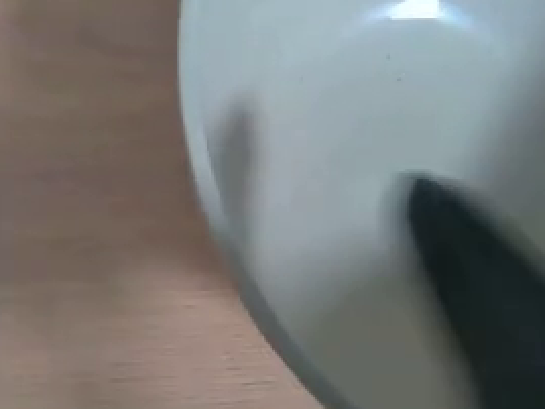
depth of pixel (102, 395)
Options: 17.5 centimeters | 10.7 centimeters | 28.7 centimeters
17.5 centimeters
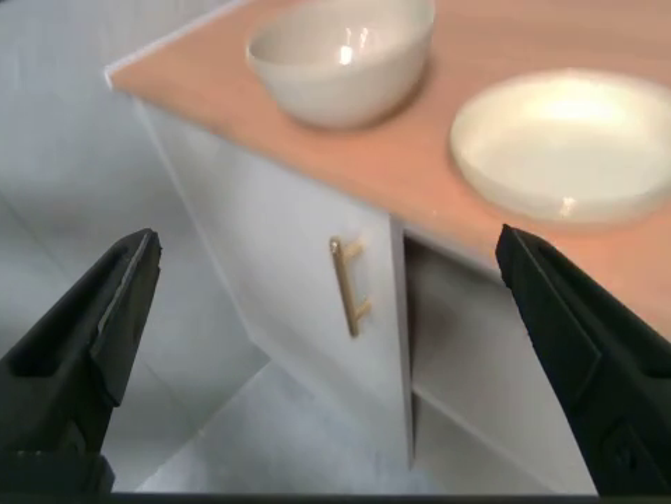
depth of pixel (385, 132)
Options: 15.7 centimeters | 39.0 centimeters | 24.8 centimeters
39.0 centimeters
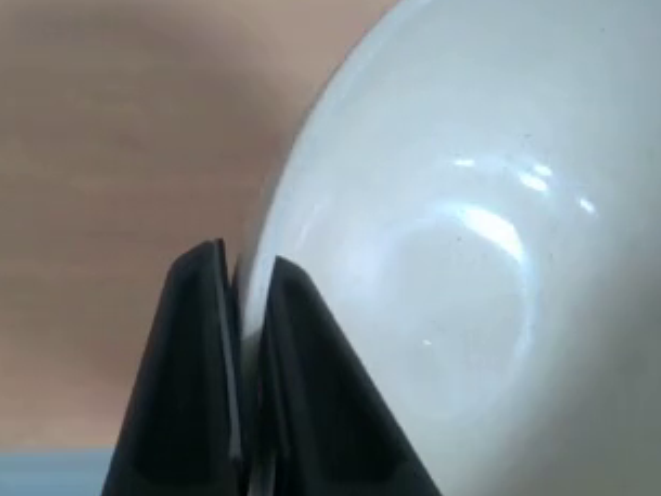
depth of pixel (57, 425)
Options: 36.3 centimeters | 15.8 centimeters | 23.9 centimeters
23.9 centimeters
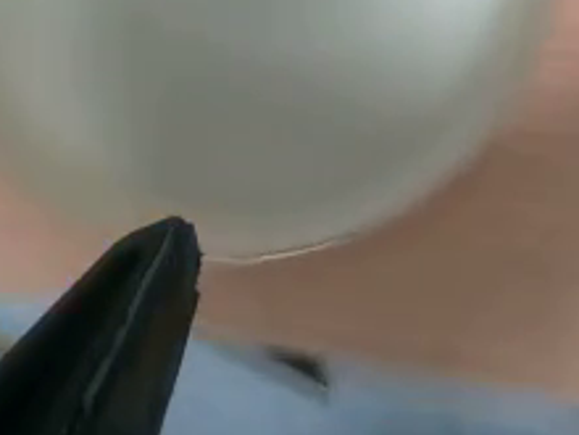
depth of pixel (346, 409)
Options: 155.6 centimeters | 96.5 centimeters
96.5 centimeters
